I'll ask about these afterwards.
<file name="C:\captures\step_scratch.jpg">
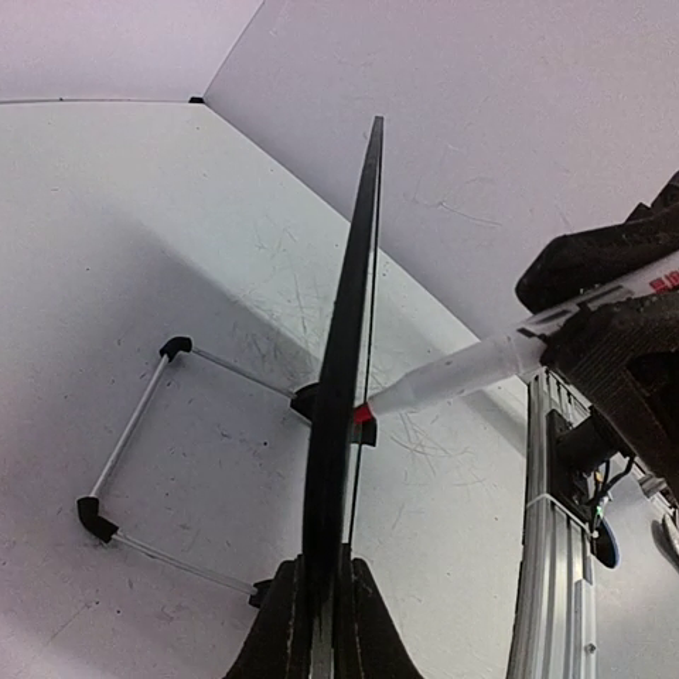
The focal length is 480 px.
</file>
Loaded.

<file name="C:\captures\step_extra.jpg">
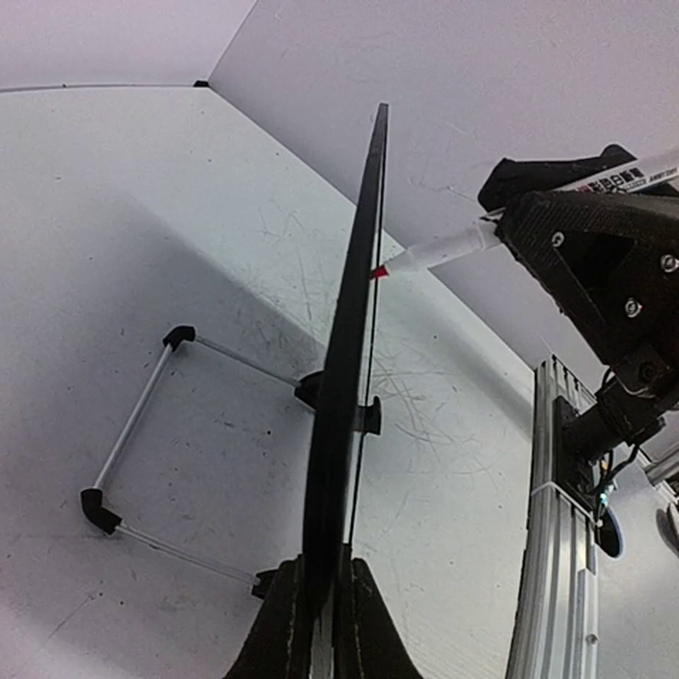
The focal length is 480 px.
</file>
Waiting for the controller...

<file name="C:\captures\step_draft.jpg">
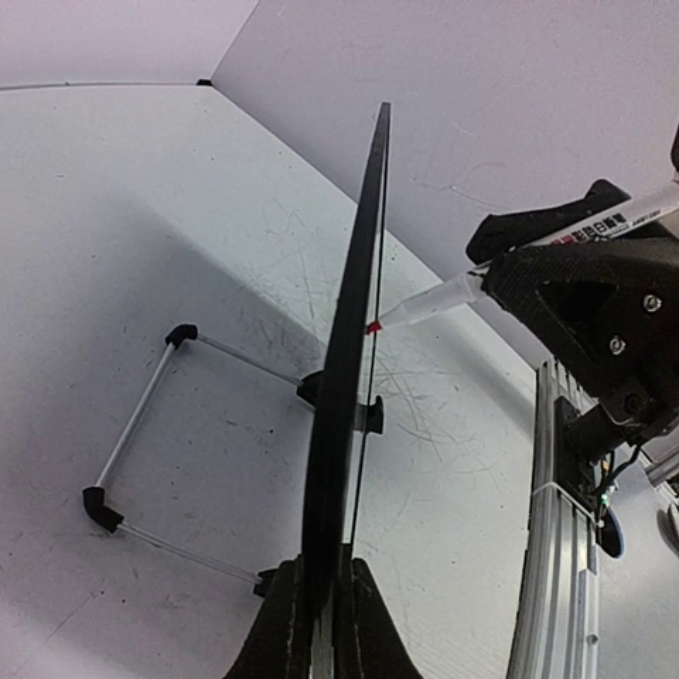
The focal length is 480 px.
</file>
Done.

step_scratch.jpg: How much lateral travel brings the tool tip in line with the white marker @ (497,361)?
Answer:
0.03 m to the right
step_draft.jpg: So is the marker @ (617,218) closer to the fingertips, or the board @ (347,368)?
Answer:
The board
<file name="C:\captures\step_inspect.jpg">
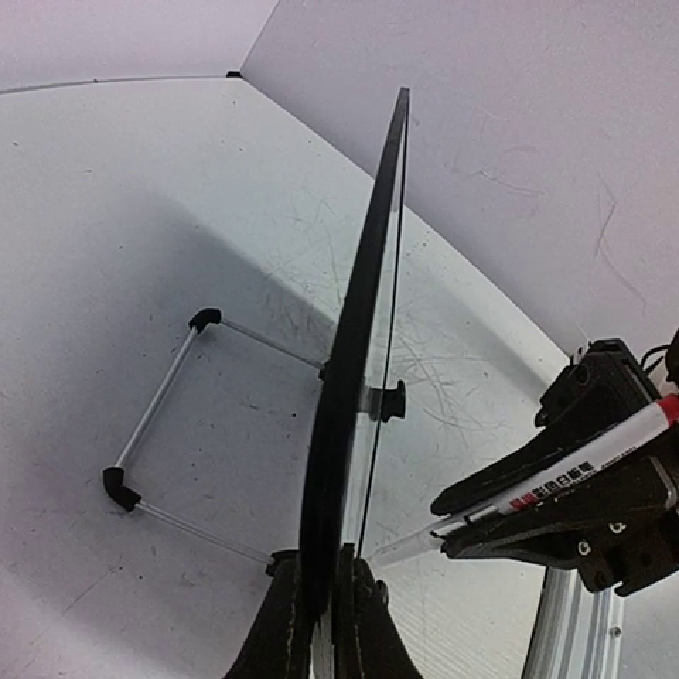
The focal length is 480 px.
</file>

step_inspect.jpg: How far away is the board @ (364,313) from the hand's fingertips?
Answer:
~0.06 m
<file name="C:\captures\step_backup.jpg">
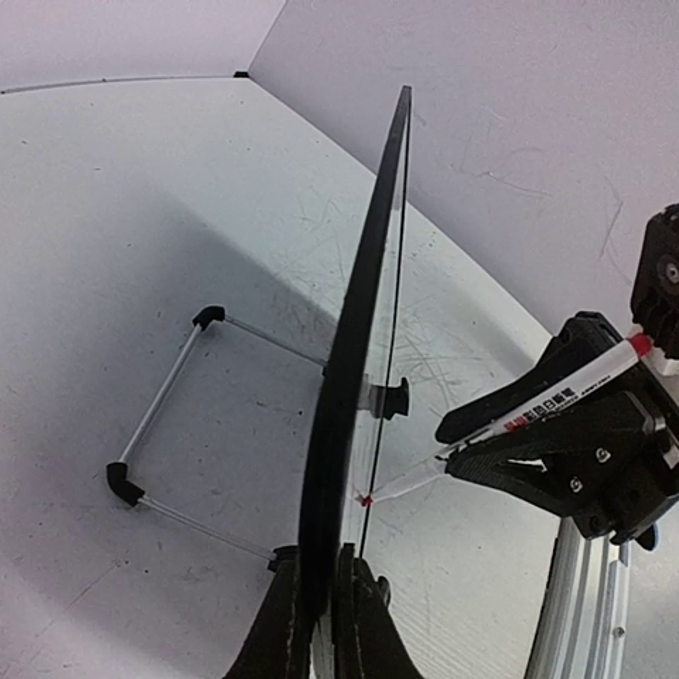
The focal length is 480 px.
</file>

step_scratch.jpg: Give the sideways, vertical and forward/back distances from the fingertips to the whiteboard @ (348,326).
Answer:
0.00 m to the right, 0.05 m up, 0.02 m forward
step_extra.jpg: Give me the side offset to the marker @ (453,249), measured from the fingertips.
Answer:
0.04 m to the right
